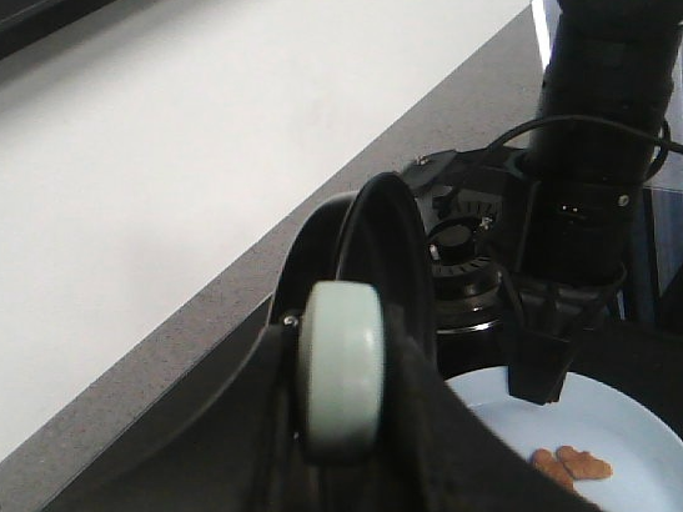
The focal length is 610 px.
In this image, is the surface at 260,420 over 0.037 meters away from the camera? yes
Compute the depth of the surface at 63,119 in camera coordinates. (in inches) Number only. 21.6
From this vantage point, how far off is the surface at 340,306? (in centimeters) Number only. 10.9
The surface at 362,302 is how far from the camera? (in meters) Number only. 0.111
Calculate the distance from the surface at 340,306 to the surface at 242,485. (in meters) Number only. 0.047
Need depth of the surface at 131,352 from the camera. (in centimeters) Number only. 65.4
